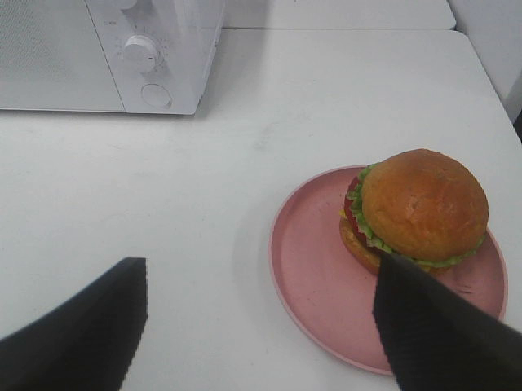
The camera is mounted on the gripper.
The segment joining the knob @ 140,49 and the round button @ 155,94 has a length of 7.2 cm.
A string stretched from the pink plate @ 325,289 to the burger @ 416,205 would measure 12.2 cm.
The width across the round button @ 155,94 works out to 3.6 cm.
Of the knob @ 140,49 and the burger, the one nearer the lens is the burger.
